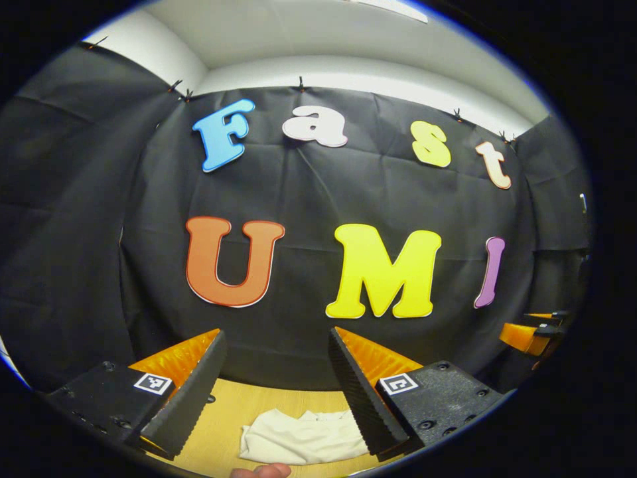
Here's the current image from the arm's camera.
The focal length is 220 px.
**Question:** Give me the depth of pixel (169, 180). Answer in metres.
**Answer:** 0.414 m.

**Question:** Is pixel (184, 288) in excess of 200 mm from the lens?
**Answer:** Yes.

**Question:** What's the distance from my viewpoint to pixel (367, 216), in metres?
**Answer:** 0.460 m.

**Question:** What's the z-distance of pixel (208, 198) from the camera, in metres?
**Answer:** 0.432 m.

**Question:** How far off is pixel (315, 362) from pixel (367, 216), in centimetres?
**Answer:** 39.2 cm.

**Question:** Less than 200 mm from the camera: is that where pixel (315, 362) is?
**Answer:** No.

